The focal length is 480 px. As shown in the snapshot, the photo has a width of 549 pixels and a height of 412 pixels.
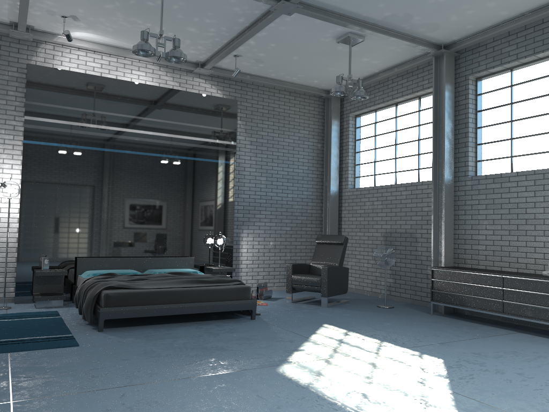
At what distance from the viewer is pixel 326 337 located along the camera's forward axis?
17.0 feet

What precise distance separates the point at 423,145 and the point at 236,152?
331 cm

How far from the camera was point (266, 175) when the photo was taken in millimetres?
9066

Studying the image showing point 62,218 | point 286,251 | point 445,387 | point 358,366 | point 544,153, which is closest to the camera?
point 445,387

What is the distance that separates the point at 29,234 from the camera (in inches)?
272

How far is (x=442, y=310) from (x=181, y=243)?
426 centimetres

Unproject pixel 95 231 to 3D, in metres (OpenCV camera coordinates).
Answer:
(-2.77, 0.39, 7.36)

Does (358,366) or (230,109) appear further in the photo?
(230,109)

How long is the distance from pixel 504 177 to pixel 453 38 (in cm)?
217

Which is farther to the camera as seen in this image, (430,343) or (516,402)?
(430,343)

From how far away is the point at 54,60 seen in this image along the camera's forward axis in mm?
7294

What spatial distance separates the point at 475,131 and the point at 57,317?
248 inches

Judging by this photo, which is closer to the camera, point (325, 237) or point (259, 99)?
point (325, 237)

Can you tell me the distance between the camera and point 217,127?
844 centimetres

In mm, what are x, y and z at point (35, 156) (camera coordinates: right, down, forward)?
(-3506, -728, 6979)

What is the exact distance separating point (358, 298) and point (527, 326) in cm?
288

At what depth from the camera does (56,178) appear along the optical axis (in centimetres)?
711

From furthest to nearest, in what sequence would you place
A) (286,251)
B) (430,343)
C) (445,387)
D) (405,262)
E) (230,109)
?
(286,251) > (230,109) > (405,262) > (430,343) > (445,387)

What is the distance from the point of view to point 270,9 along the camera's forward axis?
5894 mm

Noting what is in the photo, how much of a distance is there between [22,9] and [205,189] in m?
3.72

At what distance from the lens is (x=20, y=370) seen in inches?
146

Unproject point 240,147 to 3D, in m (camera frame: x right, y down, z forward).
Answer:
(-0.62, -1.08, 8.82)

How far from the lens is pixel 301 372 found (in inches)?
151
